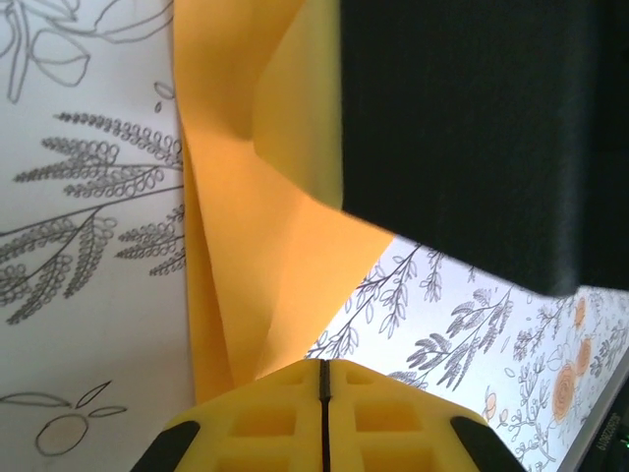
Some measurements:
1. depth from camera for the orange paper seen at [236, 246]
Report lengths in millimeters. Just the number.
95
2. Report the depth value at the surface at [290, 159]. Report lengths in millimeters. Just the number.
71
3. Where along the depth axis is the surface at [52, 457], counting from the camera? Report lengths in millimeters. Just the number.
75
4. How far off is the surface at [123, 189] from whoever took this picture? Report lengths in millimeters. Just the number.
80
5. What's the depth of the surface at [205, 172] in this frame? Report lengths in millimeters. Just the number.
89
6. Looking at this photo, what's the depth of the surface at [107, 19]? Report lengths in millimeters. Just the number.
76
7. I need the actual distance from the surface at [290, 159] to the orange paper seen at [236, 246], not the on-screen one. Report lengths in millimeters. Just the number.
33
